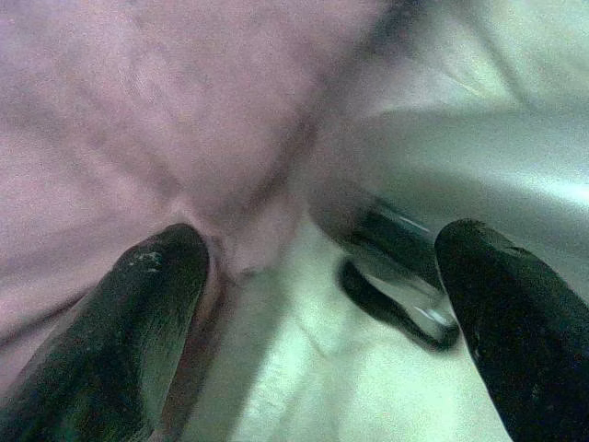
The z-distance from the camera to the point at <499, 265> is 7.4 cm.
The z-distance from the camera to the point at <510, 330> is 6.8 cm.
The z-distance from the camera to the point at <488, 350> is 7.7 cm.
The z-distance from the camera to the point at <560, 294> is 6.5 cm.
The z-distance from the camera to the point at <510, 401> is 7.0 cm.
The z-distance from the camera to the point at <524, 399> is 6.5 cm.
